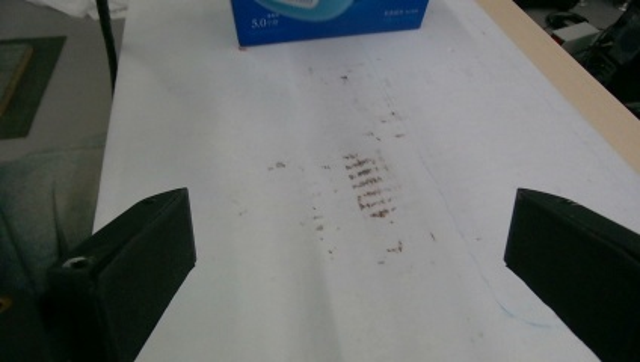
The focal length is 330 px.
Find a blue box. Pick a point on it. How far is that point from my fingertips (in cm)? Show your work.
Where the fingertips would meet: pixel (345, 199), depth: about 11.2 cm
Blue box: pixel (272, 20), depth: about 38.9 cm
Forward = object depth - fingertip depth = 38.9 - 11.2 = 27.7 cm
Right of the fingertips: about -6.5 cm
Down from the fingertips: about -19.7 cm
Distance = sqrt(forward^2 + right^2 + down^2) = sqrt(27.7^2 + (-6.5)^2 + (-19.7)^2) = 34.6 cm
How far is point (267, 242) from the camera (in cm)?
26.8
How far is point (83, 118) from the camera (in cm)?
121.2
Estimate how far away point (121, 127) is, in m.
0.331
